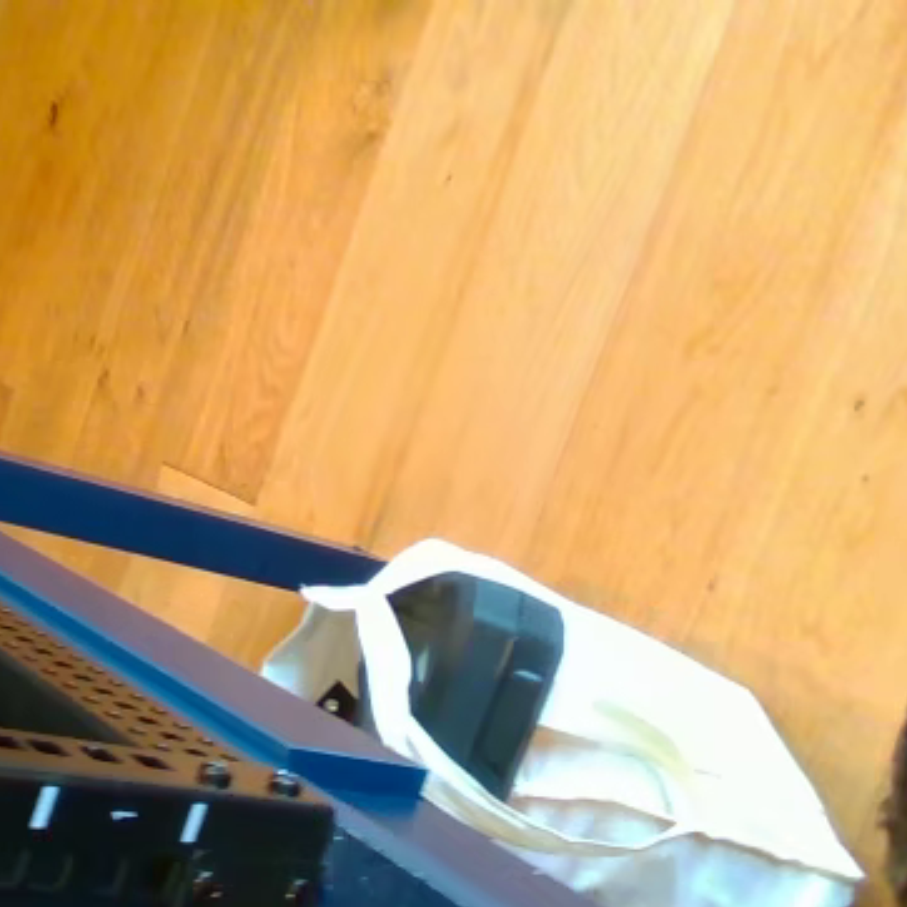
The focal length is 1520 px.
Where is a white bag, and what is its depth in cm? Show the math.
Location: (660, 800)
Endpoints: (321, 586), (847, 902)
Apparent span = sqrt((847 - 321)**2 + (902 - 586)**2) = 614 px
True span ~ 38.7 cm
Depth = focal length * true span / apparent span = 1520 * 38.7 / 614 = 95.8 cm
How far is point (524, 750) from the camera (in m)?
0.907
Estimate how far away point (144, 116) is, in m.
1.788
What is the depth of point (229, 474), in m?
1.550
